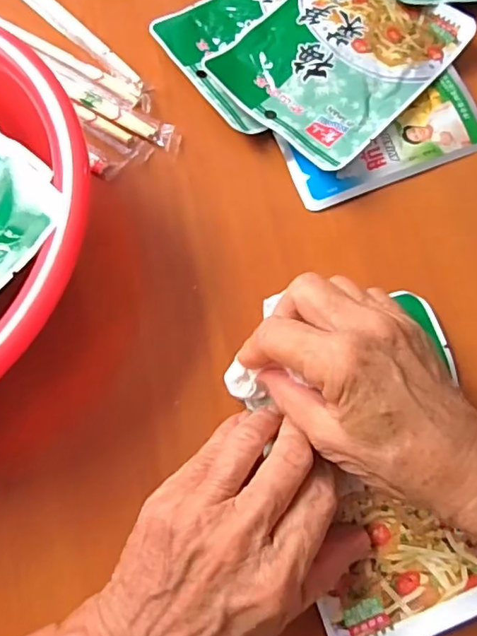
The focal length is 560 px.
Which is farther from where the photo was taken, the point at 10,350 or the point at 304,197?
the point at 304,197

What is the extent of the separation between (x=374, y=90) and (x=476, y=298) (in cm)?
14.0

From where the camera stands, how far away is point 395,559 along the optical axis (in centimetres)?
27.5

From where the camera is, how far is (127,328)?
12.35 inches

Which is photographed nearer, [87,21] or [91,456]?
[91,456]

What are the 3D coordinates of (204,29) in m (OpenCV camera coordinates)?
(-0.023, -0.193, 0.356)

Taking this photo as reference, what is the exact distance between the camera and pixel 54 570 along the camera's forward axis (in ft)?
0.955

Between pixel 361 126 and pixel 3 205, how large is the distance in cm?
20.2

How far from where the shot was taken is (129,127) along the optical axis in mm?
338

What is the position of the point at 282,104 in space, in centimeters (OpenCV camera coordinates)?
(2.7, -13.1, 32.9)

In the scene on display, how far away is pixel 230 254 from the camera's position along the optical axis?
321mm

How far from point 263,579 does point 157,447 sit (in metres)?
0.091

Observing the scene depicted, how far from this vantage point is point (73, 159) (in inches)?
10.32

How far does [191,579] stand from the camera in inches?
9.40

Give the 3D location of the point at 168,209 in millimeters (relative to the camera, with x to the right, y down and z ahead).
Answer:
(-41, -65, 331)

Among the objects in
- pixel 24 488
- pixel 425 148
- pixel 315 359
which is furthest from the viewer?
pixel 425 148

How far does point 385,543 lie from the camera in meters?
0.277

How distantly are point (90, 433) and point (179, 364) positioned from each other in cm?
5.6

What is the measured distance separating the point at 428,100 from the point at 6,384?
0.297 metres

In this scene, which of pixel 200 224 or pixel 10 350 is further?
pixel 200 224

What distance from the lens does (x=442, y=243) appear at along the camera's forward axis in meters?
0.319

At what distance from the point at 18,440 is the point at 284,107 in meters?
0.237

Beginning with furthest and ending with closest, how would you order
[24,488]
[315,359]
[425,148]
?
[425,148], [24,488], [315,359]
